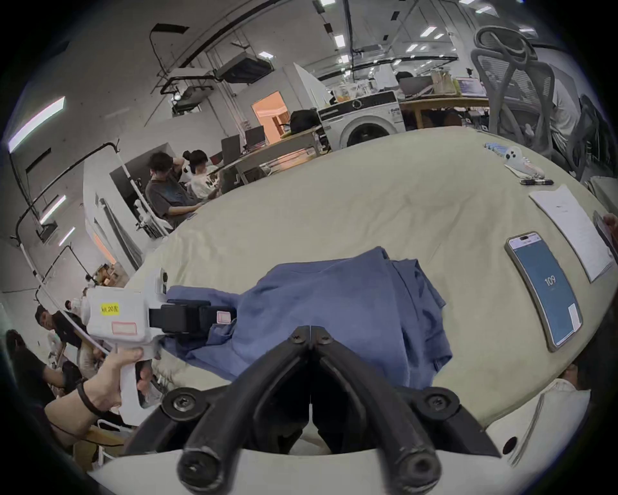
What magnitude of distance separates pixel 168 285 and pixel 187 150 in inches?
157.12

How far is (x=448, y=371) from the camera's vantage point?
0.100 metres

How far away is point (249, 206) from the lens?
2.158 feet

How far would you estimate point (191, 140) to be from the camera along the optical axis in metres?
4.093

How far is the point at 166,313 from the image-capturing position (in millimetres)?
159

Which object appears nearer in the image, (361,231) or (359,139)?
(361,231)

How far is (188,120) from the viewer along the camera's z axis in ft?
12.879

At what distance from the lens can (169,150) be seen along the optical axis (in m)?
3.576

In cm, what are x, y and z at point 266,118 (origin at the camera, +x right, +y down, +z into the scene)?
(-144.4, -438.4, 509.3)

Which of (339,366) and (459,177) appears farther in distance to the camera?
(459,177)

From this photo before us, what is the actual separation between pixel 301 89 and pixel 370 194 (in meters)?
6.316

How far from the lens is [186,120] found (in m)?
3.868

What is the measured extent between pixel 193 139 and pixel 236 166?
4.517 meters

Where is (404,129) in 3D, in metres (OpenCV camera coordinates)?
(0.690, -0.852, 1.023)

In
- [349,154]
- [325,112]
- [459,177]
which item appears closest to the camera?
[459,177]

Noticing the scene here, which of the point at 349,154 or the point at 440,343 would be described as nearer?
the point at 440,343

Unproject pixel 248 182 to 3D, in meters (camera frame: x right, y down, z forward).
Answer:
(-0.604, -0.645, 1.687)

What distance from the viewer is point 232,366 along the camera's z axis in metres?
0.159

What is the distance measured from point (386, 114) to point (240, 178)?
1397 millimetres

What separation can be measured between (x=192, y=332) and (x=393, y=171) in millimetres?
525

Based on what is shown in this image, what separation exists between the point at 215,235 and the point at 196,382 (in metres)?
0.464

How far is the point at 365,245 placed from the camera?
0.256 meters

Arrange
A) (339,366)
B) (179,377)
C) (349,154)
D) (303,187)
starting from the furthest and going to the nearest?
(349,154), (303,187), (179,377), (339,366)
